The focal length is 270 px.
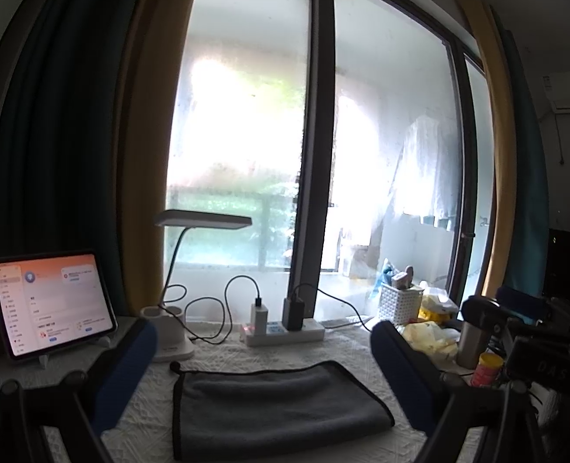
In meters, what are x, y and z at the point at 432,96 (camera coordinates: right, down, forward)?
(0.673, -0.613, 0.960)

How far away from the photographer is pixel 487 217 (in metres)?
1.124

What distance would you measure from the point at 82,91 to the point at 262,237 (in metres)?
0.604

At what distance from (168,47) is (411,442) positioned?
827mm

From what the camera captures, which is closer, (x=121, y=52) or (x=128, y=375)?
(x=128, y=375)

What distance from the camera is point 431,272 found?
109.9 cm

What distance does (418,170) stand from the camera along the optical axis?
0.952 m

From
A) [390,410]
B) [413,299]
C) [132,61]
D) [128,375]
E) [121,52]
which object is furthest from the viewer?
[413,299]

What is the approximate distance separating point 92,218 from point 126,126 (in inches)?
7.92

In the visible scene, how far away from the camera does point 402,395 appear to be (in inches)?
3.01

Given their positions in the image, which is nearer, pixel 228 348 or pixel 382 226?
pixel 228 348

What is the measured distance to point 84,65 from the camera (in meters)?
0.358

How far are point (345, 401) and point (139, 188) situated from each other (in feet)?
1.780

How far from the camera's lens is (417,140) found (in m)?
0.933

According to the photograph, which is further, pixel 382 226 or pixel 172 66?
pixel 382 226

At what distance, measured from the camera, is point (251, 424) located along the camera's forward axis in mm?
281

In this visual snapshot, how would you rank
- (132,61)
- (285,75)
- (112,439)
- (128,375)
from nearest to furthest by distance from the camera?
1. (128,375)
2. (112,439)
3. (132,61)
4. (285,75)

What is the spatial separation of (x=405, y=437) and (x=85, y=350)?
1.831 feet

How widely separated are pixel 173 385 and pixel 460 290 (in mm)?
1282

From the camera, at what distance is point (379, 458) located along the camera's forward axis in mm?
231

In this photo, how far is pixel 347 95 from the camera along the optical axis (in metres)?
0.784

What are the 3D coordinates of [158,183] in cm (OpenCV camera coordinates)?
(-25.3, -10.0, 49.3)

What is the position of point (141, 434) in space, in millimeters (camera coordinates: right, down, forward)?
(-172, 250, 222)
